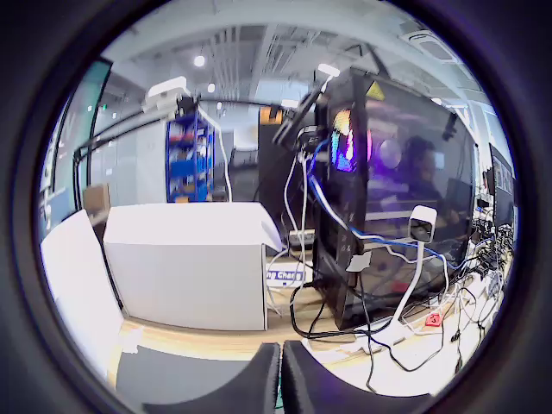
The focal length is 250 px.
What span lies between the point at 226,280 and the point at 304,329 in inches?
7.48

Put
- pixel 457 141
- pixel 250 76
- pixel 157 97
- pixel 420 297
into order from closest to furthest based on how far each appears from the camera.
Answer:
pixel 157 97
pixel 457 141
pixel 420 297
pixel 250 76

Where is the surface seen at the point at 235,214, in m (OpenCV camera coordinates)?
(-0.074, 0.001, 0.426)

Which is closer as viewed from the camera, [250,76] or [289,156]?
[289,156]

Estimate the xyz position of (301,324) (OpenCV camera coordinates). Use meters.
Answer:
(0.047, 0.230, 0.458)

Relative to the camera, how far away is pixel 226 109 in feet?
15.491

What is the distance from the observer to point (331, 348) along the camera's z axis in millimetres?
374

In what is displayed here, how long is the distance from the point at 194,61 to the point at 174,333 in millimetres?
5065

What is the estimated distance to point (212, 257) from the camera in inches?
15.36

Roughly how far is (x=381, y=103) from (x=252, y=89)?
5253 mm

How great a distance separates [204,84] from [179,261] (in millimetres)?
5592

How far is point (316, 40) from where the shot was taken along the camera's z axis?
122.94 inches

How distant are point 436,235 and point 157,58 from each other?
5049mm

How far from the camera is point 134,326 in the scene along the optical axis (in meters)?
0.376

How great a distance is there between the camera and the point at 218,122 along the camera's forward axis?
4678mm

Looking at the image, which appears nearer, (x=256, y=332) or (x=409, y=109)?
(x=409, y=109)

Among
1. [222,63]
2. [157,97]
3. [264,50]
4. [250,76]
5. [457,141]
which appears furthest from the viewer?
[250,76]

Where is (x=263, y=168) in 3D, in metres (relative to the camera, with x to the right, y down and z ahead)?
(-0.036, -0.108, 0.583)

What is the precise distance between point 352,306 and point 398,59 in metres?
4.361

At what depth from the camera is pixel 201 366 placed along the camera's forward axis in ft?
1.019

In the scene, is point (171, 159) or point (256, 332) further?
point (171, 159)

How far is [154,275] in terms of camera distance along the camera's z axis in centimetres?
38.5

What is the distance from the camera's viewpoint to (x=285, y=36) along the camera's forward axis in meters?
3.064
